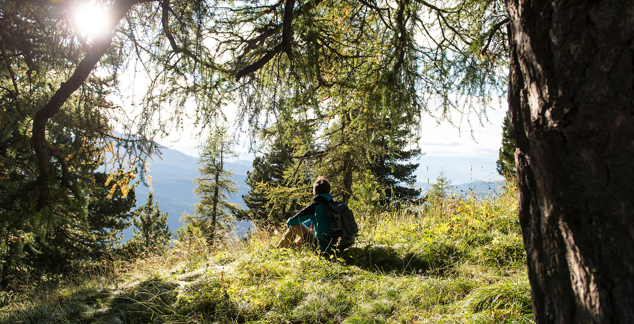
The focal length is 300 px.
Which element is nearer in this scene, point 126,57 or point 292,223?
point 126,57

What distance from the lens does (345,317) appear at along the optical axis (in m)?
2.43

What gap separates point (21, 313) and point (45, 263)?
39.0 ft

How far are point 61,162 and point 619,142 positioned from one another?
4703 millimetres

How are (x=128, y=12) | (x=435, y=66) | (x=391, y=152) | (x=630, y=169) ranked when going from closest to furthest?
(x=630, y=169) → (x=128, y=12) → (x=435, y=66) → (x=391, y=152)

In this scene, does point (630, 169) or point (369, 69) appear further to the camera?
point (369, 69)

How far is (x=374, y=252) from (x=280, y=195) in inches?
261

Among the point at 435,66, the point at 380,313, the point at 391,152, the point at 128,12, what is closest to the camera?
the point at 380,313

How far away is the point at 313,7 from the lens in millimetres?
3344

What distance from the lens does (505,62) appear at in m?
3.82

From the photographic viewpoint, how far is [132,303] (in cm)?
299

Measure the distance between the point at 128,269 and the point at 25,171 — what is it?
238 centimetres

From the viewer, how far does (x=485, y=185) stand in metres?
4.70

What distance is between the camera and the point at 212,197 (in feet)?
68.7

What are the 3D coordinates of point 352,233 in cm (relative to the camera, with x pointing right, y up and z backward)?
(45, -93, -381)

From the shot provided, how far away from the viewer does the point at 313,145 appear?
9.29m

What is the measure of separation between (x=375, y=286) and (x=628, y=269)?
2.17 metres

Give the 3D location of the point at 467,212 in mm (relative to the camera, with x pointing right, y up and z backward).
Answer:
(2127, -717, -4188)

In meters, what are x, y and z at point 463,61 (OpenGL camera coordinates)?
(1.84, 1.25, -3.72)

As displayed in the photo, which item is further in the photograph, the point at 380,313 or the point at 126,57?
the point at 126,57

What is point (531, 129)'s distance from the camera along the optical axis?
42.9 inches

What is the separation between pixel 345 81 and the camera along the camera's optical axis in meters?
4.14

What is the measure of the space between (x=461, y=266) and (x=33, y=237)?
6.36 metres
